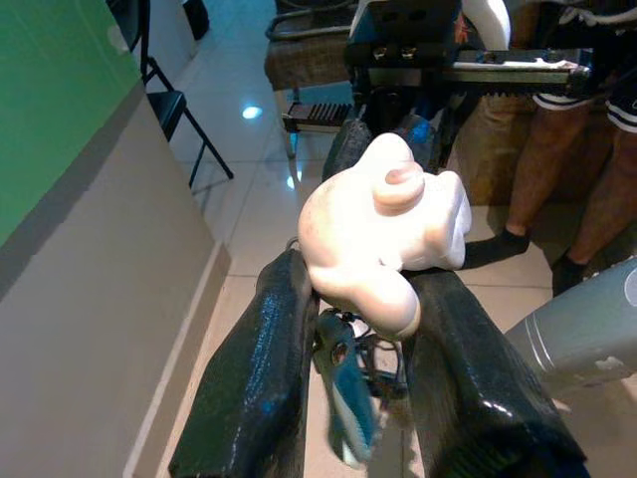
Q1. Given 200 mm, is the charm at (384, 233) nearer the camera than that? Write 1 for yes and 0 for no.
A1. 1

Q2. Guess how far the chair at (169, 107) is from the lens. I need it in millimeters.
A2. about 1118 mm

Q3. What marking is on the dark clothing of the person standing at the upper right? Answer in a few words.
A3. White stripes near the hem

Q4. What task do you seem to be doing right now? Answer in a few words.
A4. Gripping and carrying a small object

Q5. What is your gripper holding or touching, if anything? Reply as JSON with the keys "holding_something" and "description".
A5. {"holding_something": true, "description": "a smooth, rounded, cream-white figurine-like object"}

